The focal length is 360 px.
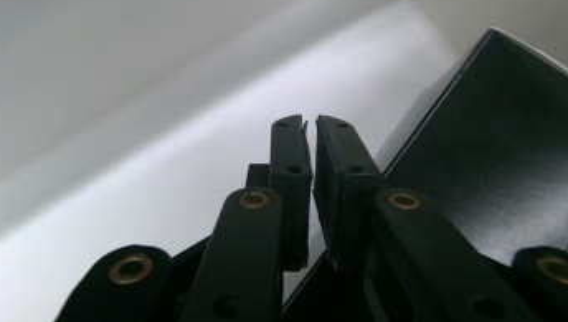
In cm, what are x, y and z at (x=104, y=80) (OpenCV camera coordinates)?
(-7.5, -3.4, 14.8)

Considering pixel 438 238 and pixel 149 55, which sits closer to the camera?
pixel 438 238

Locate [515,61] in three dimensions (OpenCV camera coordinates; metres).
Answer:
(0.084, -0.036, 0.127)

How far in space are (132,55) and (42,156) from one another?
0.068m

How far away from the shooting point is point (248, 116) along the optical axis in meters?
0.162

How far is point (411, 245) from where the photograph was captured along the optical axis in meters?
0.063

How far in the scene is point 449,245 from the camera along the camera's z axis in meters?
0.063

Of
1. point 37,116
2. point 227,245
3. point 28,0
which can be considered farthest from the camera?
point 37,116

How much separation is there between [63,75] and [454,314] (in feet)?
0.483

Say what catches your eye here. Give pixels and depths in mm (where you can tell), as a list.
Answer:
- bin wall [142, 55]: 147 mm
- box [512, 139]

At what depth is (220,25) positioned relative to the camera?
0.154 m

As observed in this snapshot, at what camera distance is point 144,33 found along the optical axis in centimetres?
13.8

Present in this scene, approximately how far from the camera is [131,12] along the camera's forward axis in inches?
4.98

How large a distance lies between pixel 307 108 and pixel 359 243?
3.36 inches

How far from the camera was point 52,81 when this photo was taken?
135 mm

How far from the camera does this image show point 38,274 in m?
0.160

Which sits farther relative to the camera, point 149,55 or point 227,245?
point 149,55

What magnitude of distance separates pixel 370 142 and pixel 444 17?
6.4 cm
